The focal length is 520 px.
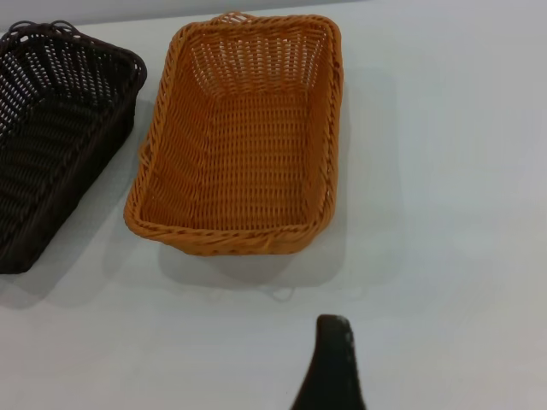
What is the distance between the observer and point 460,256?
492 millimetres

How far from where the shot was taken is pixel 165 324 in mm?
495

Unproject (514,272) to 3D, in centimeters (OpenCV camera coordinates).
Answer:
(22.3, 5.8, 47.8)

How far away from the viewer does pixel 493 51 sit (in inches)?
24.20

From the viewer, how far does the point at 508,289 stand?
471 millimetres

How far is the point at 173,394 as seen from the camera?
46.1 centimetres

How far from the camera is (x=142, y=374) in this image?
18.64 inches

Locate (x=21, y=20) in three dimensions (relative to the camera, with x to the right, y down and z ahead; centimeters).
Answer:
(-35.9, -27.6, 76.3)

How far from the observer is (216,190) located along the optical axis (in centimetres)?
55.9

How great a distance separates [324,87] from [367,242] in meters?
0.16

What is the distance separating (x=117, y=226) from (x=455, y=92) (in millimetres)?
403

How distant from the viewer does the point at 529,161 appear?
21.04 inches

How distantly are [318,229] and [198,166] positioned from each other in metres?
0.19

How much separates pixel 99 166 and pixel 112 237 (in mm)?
88

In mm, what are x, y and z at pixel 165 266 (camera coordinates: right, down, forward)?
(-105, 57, 526)

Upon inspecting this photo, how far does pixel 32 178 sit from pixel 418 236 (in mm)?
429

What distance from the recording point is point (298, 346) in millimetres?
469

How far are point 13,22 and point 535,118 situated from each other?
711 mm
